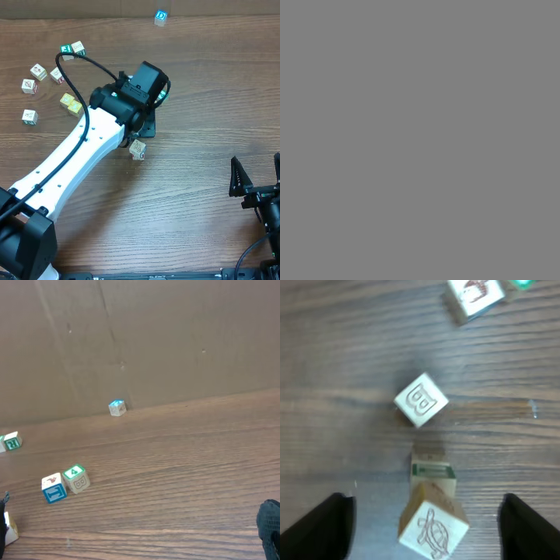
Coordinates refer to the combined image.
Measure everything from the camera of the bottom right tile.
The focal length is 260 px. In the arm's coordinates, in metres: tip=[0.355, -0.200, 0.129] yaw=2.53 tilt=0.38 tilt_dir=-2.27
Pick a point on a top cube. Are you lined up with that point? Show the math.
Top cube: pixel (434, 529)
Going straight down, the gripper lands at: (410, 442)
Offset right in the picture ≈ 0.012 m
Offset up in the picture ≈ -0.033 m
Picture right, in the arm's axes = (cos(yaw), sin(yaw)) = (cos(2.53), sin(2.53)) = (-0.819, 0.574)
Picture up, in the arm's axes = (-sin(yaw), cos(yaw)) = (-0.574, -0.819)
Move = offset right * picture right + offset up * picture up = 0.012 * (-0.819, 0.574) + (-0.033) * (-0.574, -0.819) = (0.009, 0.034) m
Target = tip + move = (0.355, -0.200) + (0.009, 0.034) = (0.364, -0.166) m
Length of the move = sqrt(0.009^2 + 0.034^2) = 0.035 m
Lined up (within 0.02 m)? 0.035 >= 0.02, so no
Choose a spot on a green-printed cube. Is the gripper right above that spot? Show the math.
Green-printed cube: pixel (432, 470)
Going straight down, the gripper lands at: (410, 442)
Offset right in the picture ≈ 0.015 m
Offset up in the picture ≈ -0.010 m
Picture right, in the arm's axes = (cos(yaw), sin(yaw)) = (cos(2.53), sin(2.53)) = (-0.819, 0.574)
Picture up, in the arm's axes = (-sin(yaw), cos(yaw)) = (-0.574, -0.819)
Move = offset right * picture right + offset up * picture up = 0.015 * (-0.819, 0.574) + (-0.010) * (-0.574, -0.819) = (-0.007, 0.017) m
Target = tip + move = (0.355, -0.200) + (-0.007, 0.017) = (0.348, -0.183) m
Length of the move = sqrt((-0.007)^2 + 0.017^2) = 0.018 m
Lined up (within 0.02 m)? 0.018 < 0.02, so yes
